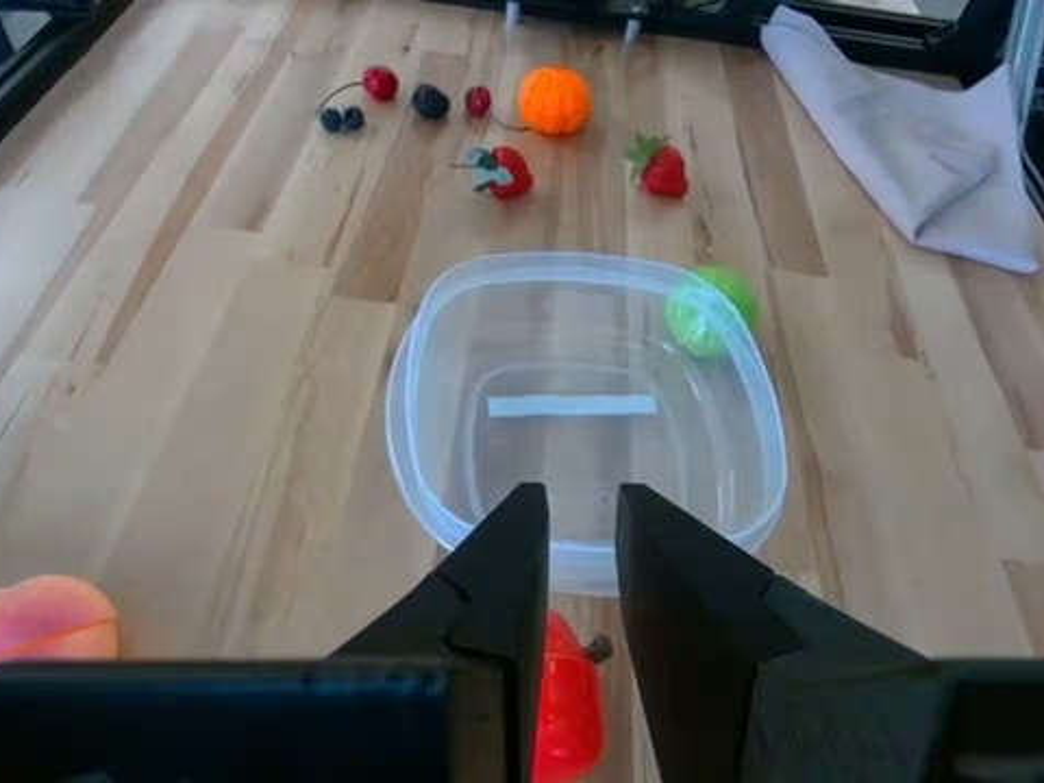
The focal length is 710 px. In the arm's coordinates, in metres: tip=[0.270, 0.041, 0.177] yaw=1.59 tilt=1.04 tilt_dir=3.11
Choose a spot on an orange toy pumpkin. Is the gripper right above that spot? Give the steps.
Orange toy pumpkin: pixel (555, 98)
Going straight down, the gripper lands at: (508, 779)
Offset right in the image ≈ 0.019 m
Offset up in the image ≈ 0.419 m
Image right, in the arm's axes = (cos(yaw), sin(yaw)) = (cos(1.59), sin(1.59)) = (-0.019, 1.000)
Image up, in the arm's axes = (-sin(yaw), cos(yaw)) = (-1.000, -0.019)
Move = offset right × image right + offset up × image up = 0.019 × (-0.019, 1.000) + 0.419 × (-1.000, -0.019) = (-0.419, 0.011) m
New position = tip + move = (0.270, 0.041) + (-0.419, 0.011) = (-0.149, 0.052) m
Distance to move = √((-0.419)² + 0.011²) = 0.419 m
Lined up (within 0.02 m)? 0.419 ≥ 0.02, so no
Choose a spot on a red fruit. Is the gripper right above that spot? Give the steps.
Red fruit: pixel (657, 162)
Going straight down, the gripper lands at: (508, 779)
Offset right in the image ≈ 0.088 m
Offset up in the image ≈ 0.364 m
Image right, in the arm's axes = (cos(yaw), sin(yaw)) = (cos(1.59), sin(1.59)) = (-0.019, 1.000)
Image up, in the arm's axes = (-sin(yaw), cos(yaw)) = (-1.000, -0.019)
Move = offset right × image right + offset up × image up = 0.088 × (-0.019, 1.000) + 0.364 × (-1.000, -0.019) = (-0.366, 0.081) m
New position = tip + move = (0.270, 0.041) + (-0.366, 0.081) = (-0.096, 0.122) m
Distance to move = √((-0.366)² + 0.081²) = 0.375 m
Lined up (within 0.02 m)? 0.375 ≥ 0.02, so no
